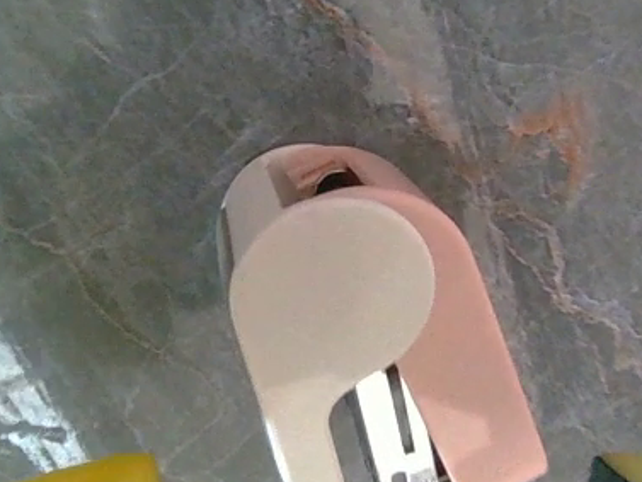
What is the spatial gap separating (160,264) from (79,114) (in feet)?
0.084

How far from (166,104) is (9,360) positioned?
0.048 m

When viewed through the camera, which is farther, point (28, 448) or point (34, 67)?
point (28, 448)

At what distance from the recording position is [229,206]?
0.101m

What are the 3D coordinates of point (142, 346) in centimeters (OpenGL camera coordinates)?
(-2.9, -1.7, -11.2)

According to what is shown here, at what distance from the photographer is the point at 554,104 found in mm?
107

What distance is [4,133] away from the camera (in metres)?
0.096

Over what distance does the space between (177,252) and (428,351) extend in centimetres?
4.2

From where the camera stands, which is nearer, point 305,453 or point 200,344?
point 305,453

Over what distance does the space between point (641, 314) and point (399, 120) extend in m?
0.064

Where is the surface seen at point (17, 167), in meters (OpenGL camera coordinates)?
(-0.043, 0.010, -0.098)

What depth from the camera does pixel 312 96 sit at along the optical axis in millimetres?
100

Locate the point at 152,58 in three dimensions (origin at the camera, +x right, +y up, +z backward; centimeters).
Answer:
(-2.3, 2.5, -9.5)

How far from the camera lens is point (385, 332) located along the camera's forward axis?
86 millimetres

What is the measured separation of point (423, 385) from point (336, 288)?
0.023m

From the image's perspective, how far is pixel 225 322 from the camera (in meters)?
0.112

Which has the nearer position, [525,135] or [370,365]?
[370,365]

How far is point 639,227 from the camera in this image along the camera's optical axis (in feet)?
0.387

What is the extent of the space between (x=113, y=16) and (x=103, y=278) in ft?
0.129

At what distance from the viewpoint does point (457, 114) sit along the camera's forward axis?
10.5 centimetres

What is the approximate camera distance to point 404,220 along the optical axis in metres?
0.081
